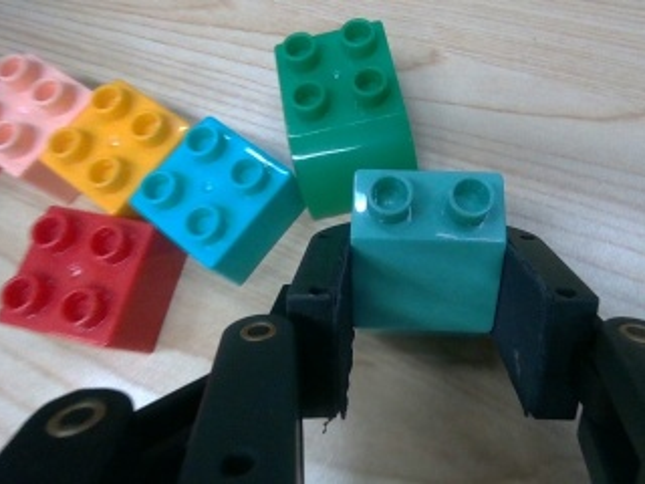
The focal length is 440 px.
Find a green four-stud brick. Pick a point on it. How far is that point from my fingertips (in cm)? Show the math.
Where the fingertips would meet: at (412, 267), depth ≈ 11.2 cm
Green four-stud brick: at (341, 105), depth ≈ 11.4 cm
Ahead = object depth − fingertip depth = 11.4 − 11.2 = 0.2 cm
Right of the fingertips ≈ -1.8 cm
Down from the fingertips ≈ -4.2 cm
Straight-line distance = √(ahead² + right² + down²) = √(0.2² + (-1.8)² + (-4.2)²) = 4.6 cm
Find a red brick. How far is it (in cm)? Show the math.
Pixel: (87, 275)
Edges: (77, 339), (108, 216)
Span in the image = √((108 − 77)² + (339 − 216)²) = 127 px
Actual span ≈ 3.1 cm
Distance = focal length × actual span ÷ span in the image = 440 × 3.1 ÷ 127 = 10.7 cm
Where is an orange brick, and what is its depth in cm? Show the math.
Pixel: (113, 142)
Edges: (78, 189), (146, 96)
Span in the image = √((146 − 78)² + (189 − 96)²) = 115 px
Actual span ≈ 3.1 cm
Distance = focal length × actual span ÷ span in the image = 440 × 3.1 ÷ 115 = 11.9 cm
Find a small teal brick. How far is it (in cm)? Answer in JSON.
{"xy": [430, 247], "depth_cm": 7.9}
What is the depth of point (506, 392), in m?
0.106
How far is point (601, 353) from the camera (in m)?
0.065
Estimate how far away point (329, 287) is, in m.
0.069
